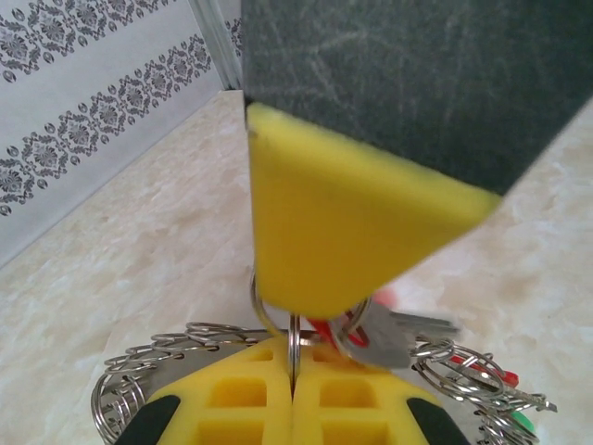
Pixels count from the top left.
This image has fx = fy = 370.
Measured from the camera, the spot at pixel (211, 250) is 37.1 cm away.
Comparing how far the spot at pixel (468, 344) and the spot at pixel (288, 307) are from the camera, the farther is the spot at pixel (468, 344).
Looking through the camera, the spot at pixel (90, 192) is about 57.3 cm away.
The spot at pixel (45, 160) appears at a camera distance of 52.5 cm.
Seen from the camera, the spot at pixel (194, 273) lies at a depth of 35.3 cm.
The depth of the spot at pixel (561, 329) is 22.1 cm.
